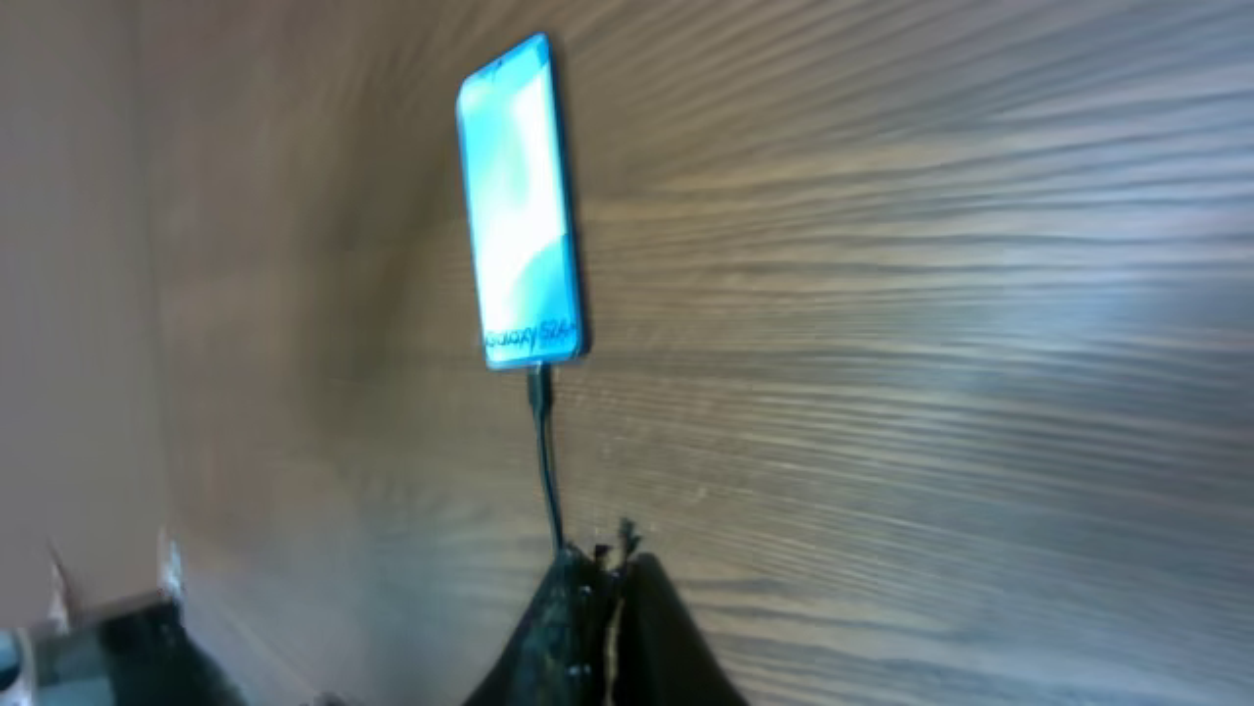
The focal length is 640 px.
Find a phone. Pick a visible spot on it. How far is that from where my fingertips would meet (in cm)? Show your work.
Where the fingertips would meet: pixel (620, 583), depth ≈ 9.5 cm
Phone: pixel (506, 97), depth ≈ 32.1 cm
Ahead = object depth − fingertip depth = 32.1 − 9.5 = 22.6 cm
Right of the fingertips ≈ -5.8 cm
Down from the fingertips ≈ -16.3 cm
Total distance = √(ahead² + right² + down²) = √(22.6² + (-5.8)² + (-16.3)²) = 28.5 cm
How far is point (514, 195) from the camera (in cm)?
32.3
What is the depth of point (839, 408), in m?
0.230
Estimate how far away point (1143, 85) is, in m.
0.170
